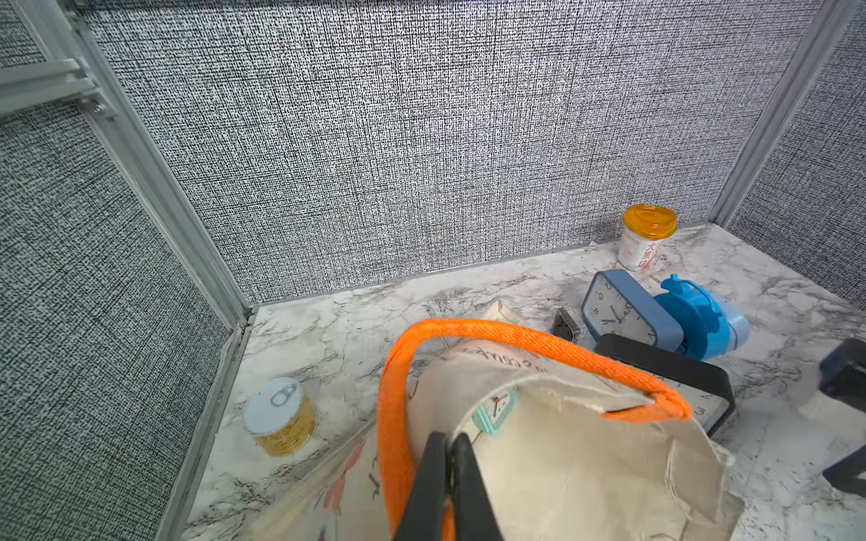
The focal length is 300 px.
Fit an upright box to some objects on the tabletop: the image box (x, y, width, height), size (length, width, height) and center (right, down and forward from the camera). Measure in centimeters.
yellow tin can: [243, 377, 73, 80]; [7.1, 7.0, 6.0]; [-19.7, 18.8, 40.4] cm

